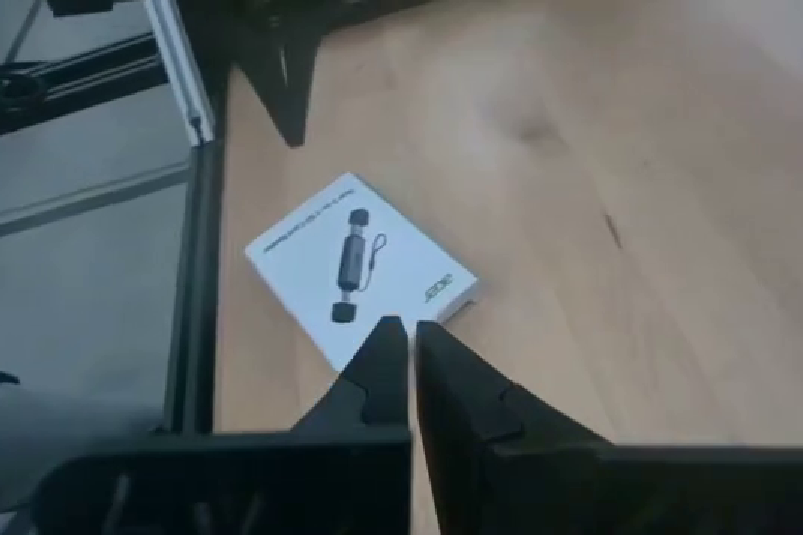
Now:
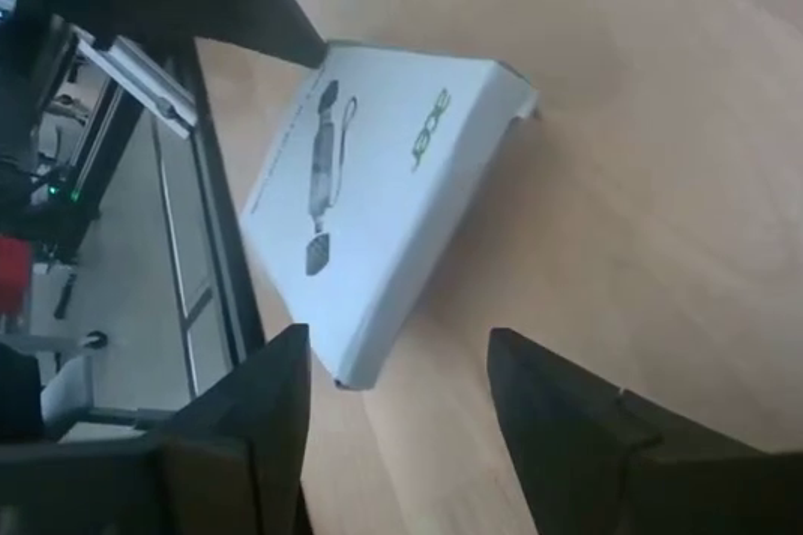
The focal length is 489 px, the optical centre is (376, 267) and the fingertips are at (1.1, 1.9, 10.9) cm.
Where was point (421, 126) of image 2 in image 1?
[433, 283]
